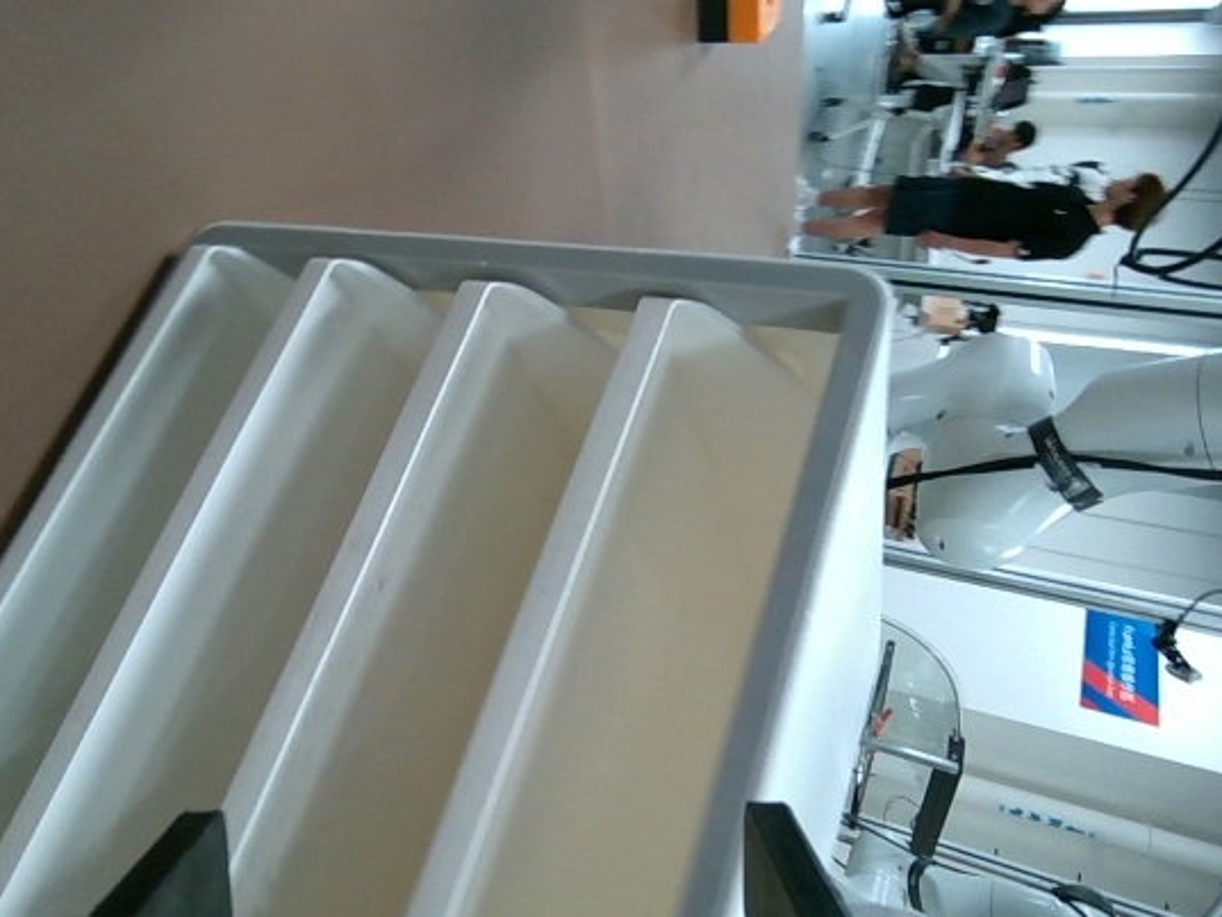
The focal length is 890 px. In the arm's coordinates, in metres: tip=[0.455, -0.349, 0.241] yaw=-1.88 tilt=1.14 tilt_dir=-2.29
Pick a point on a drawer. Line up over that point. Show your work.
Drawer: at (688, 665)
Where the gripper would land: left of the picture
Offset right in the picture: about 0.101 m
Offset up in the picture: about -0.032 m
Picture right, in the arm's axes = (cos(yaw), sin(yaw)) = (cos(-1.88), sin(-1.88)) = (-0.304, -0.953)
Picture up, in the arm's axes = (-sin(yaw), cos(yaw)) = (0.953, -0.304)
Move = offset right * picture right + offset up * picture up = 0.101 * (-0.304, -0.953) + (-0.032) * (0.953, -0.304) = (-0.061, -0.087) m
New position = tip + move = (0.455, -0.349) + (-0.061, -0.087) = (0.394, -0.436) m
Distance to move = sqrt((-0.061)^2 + (-0.087)^2) = 0.106 m
Already lined up (within 0.02 m)? 0.106 >= 0.02, so no
